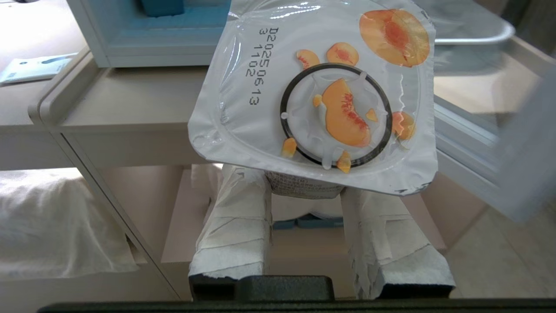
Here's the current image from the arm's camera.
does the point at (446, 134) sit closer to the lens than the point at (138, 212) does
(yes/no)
yes
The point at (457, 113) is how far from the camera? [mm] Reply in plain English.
From the look of it, the point at (457, 113) is 304mm from the camera.
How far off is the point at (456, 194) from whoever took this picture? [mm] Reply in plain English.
In camera coordinates, the point at (456, 194) has a depth of 738mm.
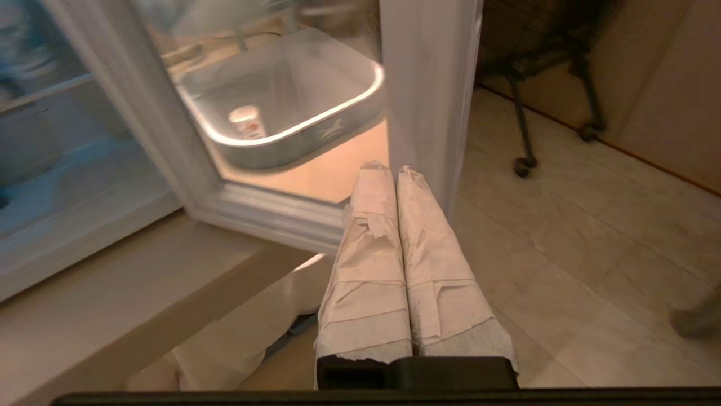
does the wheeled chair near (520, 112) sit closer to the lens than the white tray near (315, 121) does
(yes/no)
no
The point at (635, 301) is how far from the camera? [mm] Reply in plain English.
From the look of it, the point at (635, 301) is 1309mm from the camera.
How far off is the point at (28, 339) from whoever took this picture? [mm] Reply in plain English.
In camera coordinates, the point at (28, 339) has a depth of 449mm.
